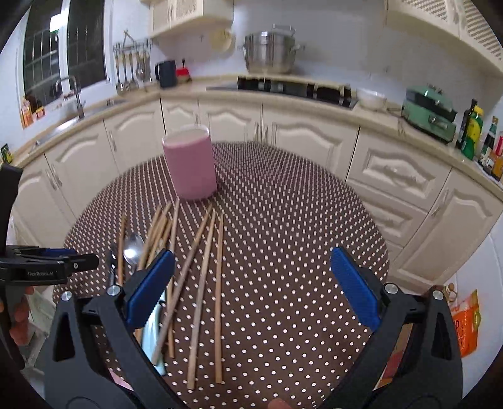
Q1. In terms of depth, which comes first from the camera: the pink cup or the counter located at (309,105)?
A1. It's the pink cup.

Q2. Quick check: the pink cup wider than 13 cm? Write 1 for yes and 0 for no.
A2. 0

